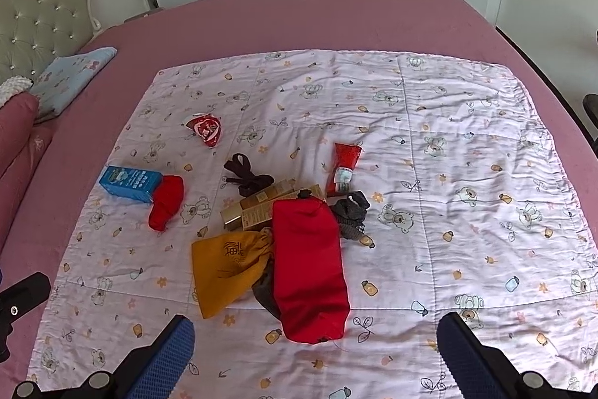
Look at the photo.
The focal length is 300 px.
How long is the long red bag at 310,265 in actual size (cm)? About 17.9 cm.
